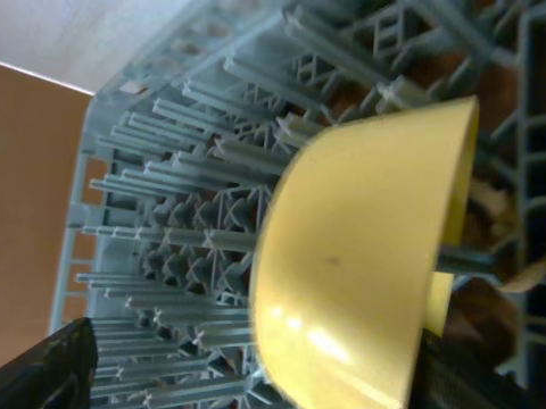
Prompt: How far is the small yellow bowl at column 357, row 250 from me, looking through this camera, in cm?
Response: Around 9 cm

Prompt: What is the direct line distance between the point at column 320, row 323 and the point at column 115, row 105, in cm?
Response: Around 46 cm

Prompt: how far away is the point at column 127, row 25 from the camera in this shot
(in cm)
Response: Around 42 cm

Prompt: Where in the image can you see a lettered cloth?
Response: There isn't a lettered cloth in this view.

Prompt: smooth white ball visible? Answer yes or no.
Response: No

